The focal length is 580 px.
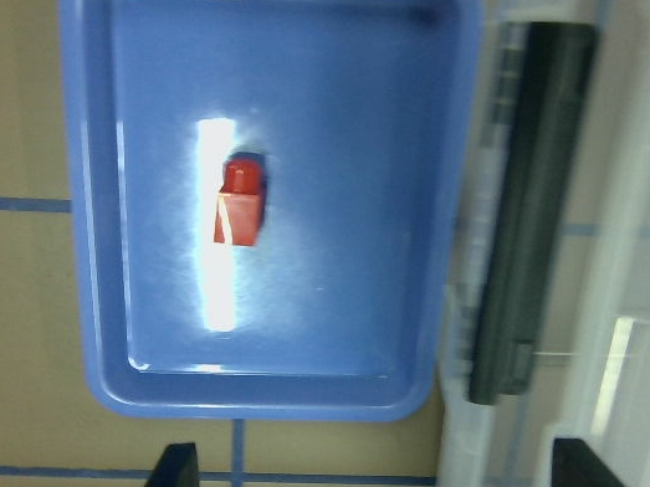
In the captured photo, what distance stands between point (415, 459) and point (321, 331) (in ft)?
0.49

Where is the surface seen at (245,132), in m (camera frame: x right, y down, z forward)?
(-0.056, -0.079, 0.410)

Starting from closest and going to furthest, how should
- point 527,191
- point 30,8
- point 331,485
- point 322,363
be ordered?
point 527,191 → point 30,8 → point 322,363 → point 331,485

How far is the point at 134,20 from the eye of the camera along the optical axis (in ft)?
1.25

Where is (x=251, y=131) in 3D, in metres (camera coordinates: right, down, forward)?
(-0.052, -0.080, 0.409)

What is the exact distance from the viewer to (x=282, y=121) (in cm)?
40.8

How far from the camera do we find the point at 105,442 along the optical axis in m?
0.48

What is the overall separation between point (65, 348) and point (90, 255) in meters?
0.10

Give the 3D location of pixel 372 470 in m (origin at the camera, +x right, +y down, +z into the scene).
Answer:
(0.041, 0.199, 0.504)

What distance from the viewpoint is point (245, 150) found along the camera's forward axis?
1.357 feet

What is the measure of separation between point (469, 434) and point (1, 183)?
0.36 meters

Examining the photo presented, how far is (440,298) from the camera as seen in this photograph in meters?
0.43

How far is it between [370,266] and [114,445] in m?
0.26

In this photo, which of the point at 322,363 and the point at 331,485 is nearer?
the point at 322,363

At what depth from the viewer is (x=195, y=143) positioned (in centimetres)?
41.0

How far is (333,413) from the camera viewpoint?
45.5 cm

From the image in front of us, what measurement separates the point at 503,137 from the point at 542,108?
19mm

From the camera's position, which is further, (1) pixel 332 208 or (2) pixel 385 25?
(1) pixel 332 208

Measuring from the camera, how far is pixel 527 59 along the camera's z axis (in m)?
0.23

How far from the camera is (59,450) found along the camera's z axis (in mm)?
484

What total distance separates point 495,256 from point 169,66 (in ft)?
0.85

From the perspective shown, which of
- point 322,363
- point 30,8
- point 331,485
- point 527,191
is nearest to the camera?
point 527,191

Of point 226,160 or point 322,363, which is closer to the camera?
point 226,160
